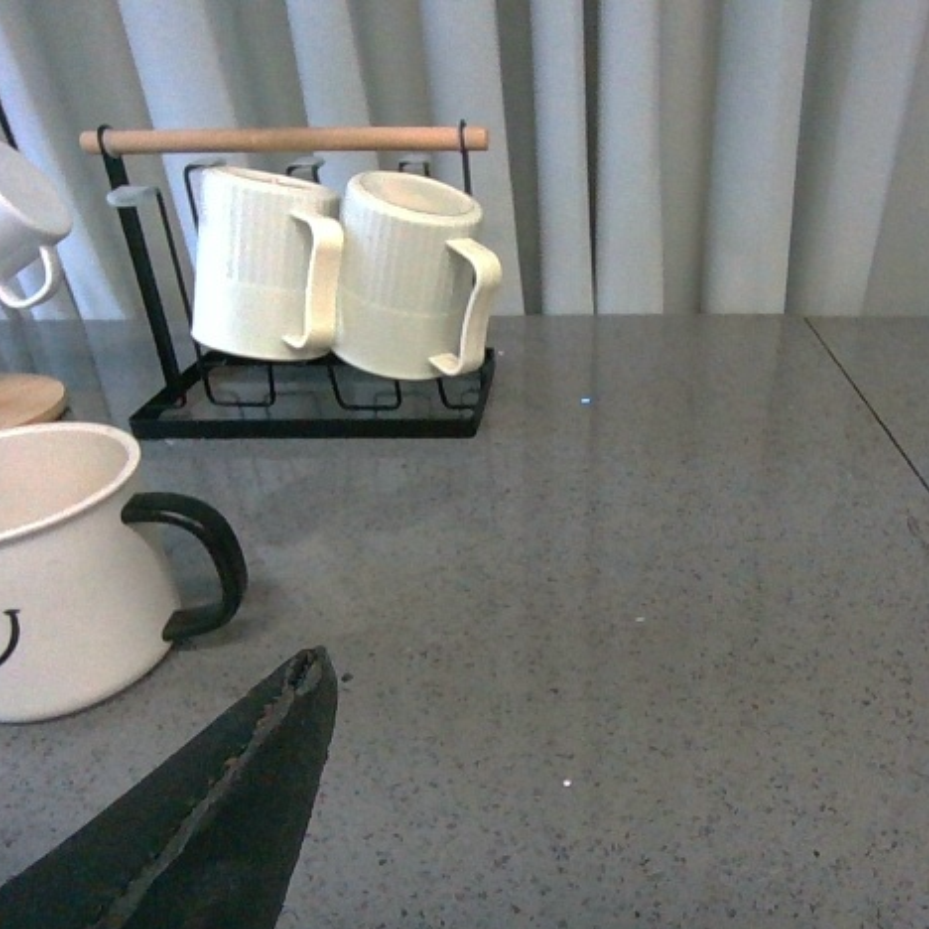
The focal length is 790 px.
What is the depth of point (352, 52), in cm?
62.3
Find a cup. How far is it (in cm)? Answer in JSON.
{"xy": [56, 610], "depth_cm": 27.7}
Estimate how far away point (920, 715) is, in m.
0.30
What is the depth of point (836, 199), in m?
0.69
